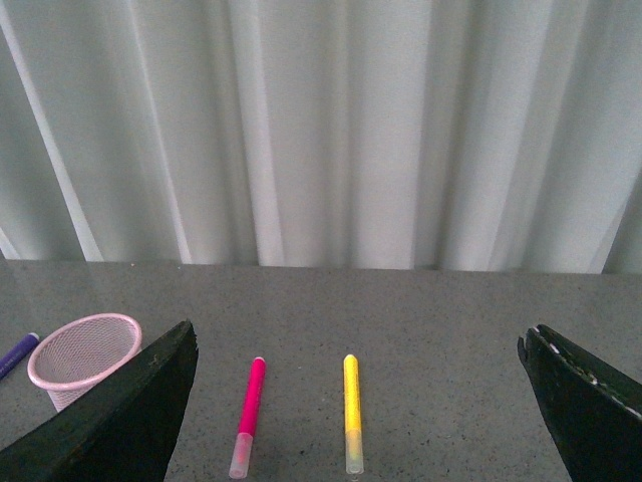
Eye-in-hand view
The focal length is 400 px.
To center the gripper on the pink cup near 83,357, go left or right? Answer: Left.
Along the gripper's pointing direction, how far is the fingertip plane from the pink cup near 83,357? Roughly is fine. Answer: 0.20 m.
